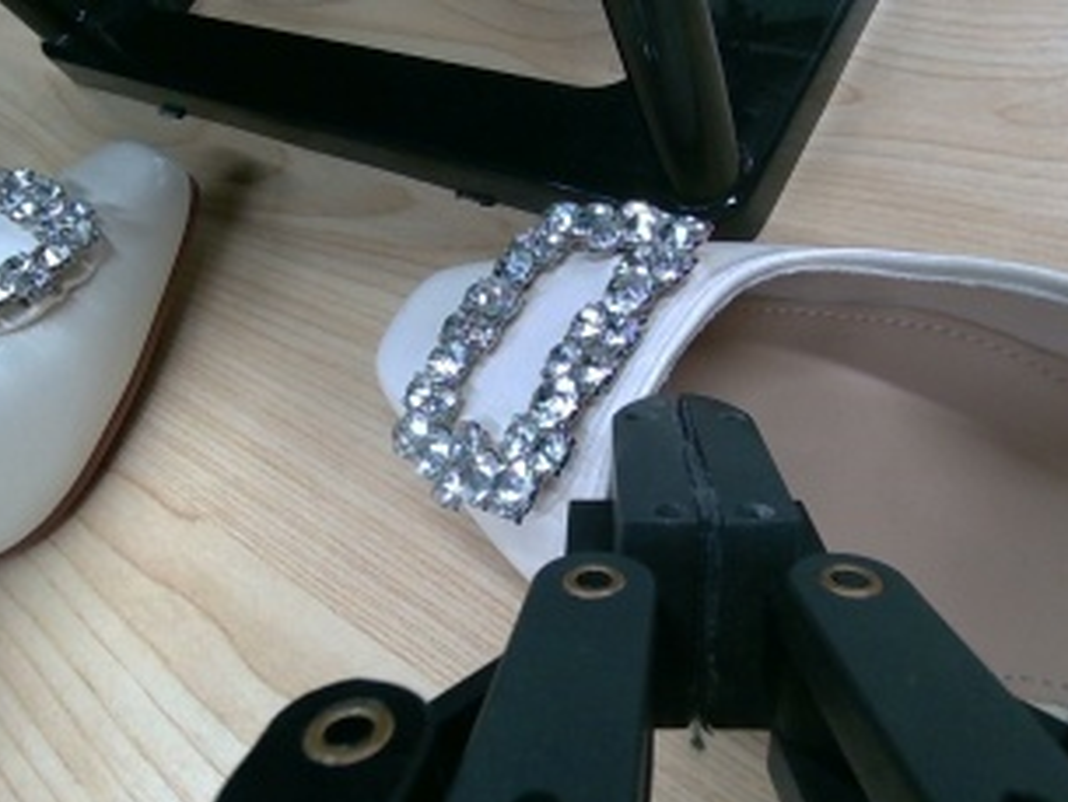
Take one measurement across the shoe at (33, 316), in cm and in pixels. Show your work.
Actual size ≈ 9.0 cm
Endpoints: (33, 173), (33, 537)
Size in pixels = 537 − 173 = 364 px
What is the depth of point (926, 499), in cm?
11.3
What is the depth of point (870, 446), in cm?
12.3
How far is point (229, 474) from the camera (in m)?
0.183
